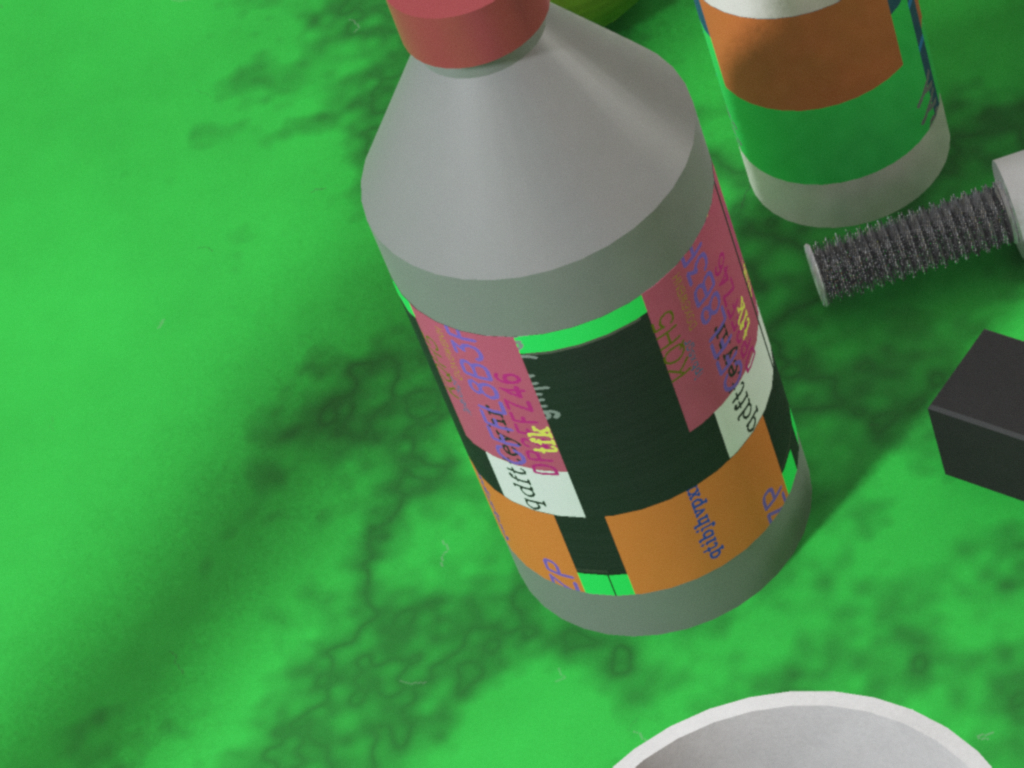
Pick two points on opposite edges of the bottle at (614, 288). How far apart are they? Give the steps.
Real span ≈ 6.8 cm
Endpoints: (423, 351), (739, 248)
Span in pixels = √((739 - 423)² + (351 - 248)²) = 332 px
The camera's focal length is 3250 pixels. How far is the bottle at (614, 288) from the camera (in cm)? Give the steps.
Distance from the camera = focal length · real span / span in pixels = 3250 · 6.8 / 332 = 66.6 cm
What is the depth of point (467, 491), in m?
0.755
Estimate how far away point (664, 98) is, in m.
0.641
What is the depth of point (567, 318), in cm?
63.8
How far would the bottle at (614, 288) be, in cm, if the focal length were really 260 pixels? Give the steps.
Distance from the camera = focal length · real span / span in pixels = 260 · 6.8 / 332 = 5.3 cm
